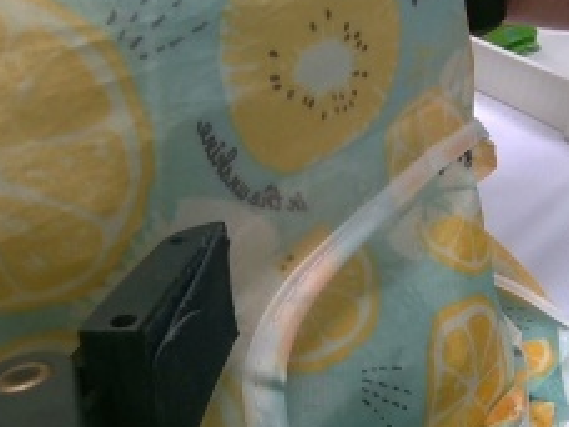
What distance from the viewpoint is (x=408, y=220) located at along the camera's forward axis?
0.15 metres

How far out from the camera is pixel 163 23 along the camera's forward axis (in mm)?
89

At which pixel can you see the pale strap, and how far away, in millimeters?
[323, 270], 134 millimeters

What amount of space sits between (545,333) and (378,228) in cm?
11.2

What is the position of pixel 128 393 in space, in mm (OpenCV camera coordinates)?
(-16, 19, 60)

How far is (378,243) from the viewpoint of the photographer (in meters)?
0.14

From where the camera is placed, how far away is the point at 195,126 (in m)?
0.11

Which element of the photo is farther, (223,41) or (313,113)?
(313,113)

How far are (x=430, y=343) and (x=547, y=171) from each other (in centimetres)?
20.9

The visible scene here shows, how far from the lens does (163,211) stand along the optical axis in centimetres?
10.3

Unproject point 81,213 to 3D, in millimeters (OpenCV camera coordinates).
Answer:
(-35, 0, 100)

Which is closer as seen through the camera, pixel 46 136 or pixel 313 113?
pixel 46 136

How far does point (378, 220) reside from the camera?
145 millimetres

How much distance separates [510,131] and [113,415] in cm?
34.1

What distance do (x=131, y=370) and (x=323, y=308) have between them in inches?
3.13

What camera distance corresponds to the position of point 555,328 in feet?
0.69

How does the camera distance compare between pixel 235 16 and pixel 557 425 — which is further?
pixel 557 425

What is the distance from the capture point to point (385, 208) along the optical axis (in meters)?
0.15
